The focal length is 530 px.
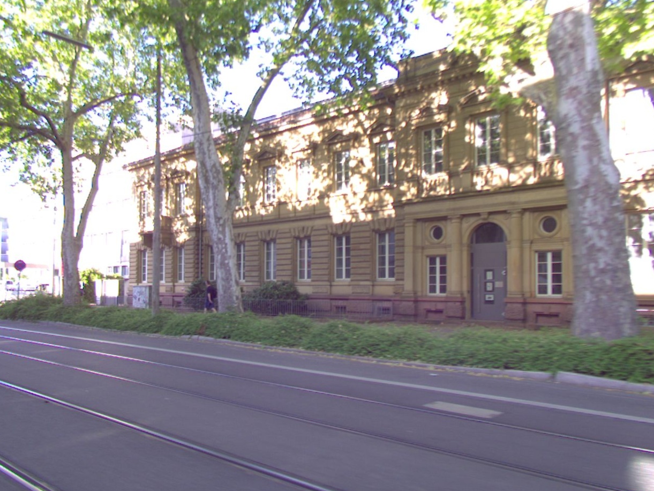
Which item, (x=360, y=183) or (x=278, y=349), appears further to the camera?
(x=360, y=183)

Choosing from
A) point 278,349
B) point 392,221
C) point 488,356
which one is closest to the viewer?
point 488,356

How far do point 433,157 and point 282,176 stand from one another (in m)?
9.16

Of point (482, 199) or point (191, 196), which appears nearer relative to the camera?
point (482, 199)

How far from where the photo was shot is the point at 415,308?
75.8 ft

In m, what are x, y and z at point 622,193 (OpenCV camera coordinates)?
(5.07, -0.86, 9.89)

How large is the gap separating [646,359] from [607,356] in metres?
0.52

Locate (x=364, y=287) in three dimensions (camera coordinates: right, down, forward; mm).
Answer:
(1744, 1931, 25854)

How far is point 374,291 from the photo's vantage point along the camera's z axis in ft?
84.2

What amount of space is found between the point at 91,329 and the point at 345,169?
1445 centimetres

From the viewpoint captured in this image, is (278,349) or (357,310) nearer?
(278,349)

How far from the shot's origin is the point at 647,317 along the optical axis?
964 centimetres

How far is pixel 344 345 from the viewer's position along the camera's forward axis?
489 inches

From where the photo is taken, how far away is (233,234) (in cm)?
1646

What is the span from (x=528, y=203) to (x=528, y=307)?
12.2ft

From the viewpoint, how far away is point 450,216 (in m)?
22.5

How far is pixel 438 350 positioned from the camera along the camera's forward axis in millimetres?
11300

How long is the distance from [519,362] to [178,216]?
28.0m

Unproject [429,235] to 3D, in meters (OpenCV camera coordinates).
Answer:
(4.37, -0.42, 23.58)

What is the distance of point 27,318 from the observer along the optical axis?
22903 mm

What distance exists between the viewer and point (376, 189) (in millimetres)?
25749

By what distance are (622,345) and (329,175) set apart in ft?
64.5

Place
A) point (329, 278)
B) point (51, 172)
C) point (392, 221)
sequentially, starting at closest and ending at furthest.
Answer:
point (392, 221)
point (329, 278)
point (51, 172)
